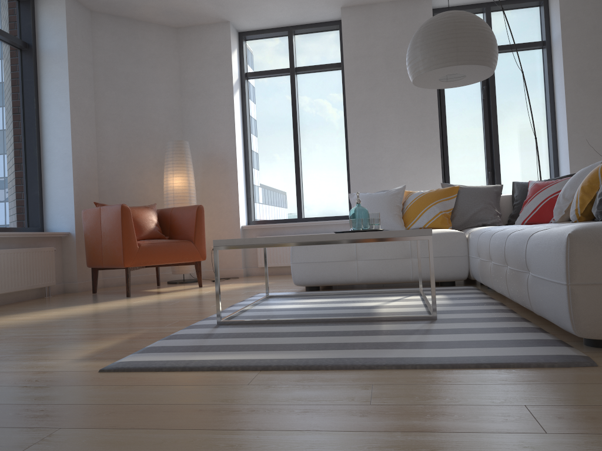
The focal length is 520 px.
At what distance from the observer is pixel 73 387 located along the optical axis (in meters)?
1.65

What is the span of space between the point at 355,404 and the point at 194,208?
3.87m

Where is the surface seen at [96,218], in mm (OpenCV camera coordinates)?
(-1838, -61, 4691)

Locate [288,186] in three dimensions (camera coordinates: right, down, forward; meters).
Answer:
(-0.16, -0.48, 6.44)

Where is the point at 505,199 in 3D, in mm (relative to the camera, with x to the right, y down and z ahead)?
(1841, -236, 4698)

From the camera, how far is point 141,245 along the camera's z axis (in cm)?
450

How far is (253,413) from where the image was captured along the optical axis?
1.32 metres

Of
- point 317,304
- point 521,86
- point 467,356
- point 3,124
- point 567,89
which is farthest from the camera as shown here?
point 521,86

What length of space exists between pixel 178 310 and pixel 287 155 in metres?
3.45

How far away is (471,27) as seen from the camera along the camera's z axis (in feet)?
10.7

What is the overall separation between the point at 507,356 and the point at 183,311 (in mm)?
2161

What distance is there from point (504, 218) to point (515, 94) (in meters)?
2.10

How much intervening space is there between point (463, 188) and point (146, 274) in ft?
11.6

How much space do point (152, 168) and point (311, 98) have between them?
6.86 ft

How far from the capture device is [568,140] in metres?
5.47

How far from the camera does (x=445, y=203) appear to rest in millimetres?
4520

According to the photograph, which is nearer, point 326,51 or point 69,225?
point 69,225

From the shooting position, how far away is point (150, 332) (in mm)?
2613

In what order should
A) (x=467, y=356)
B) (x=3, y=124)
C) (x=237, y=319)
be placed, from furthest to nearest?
1. (x=3, y=124)
2. (x=237, y=319)
3. (x=467, y=356)

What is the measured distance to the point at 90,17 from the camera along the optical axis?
5637 mm

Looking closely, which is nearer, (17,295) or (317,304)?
(317,304)

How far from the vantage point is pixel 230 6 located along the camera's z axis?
5708 mm

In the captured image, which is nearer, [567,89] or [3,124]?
[3,124]
